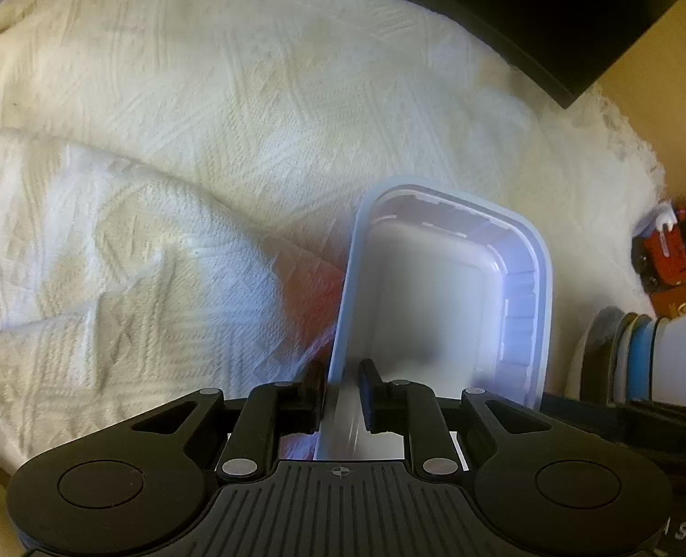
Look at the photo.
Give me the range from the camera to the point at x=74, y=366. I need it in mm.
It's roughly 108 millimeters from the lens.
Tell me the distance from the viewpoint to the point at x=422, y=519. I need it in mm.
I'd estimate 46 millimeters.
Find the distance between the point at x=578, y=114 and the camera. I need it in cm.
Roughly 28.5 centimeters.
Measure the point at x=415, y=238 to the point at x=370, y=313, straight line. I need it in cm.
They're about 4.2 centimeters apart.
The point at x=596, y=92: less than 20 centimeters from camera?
nope
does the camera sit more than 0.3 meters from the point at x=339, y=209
nope
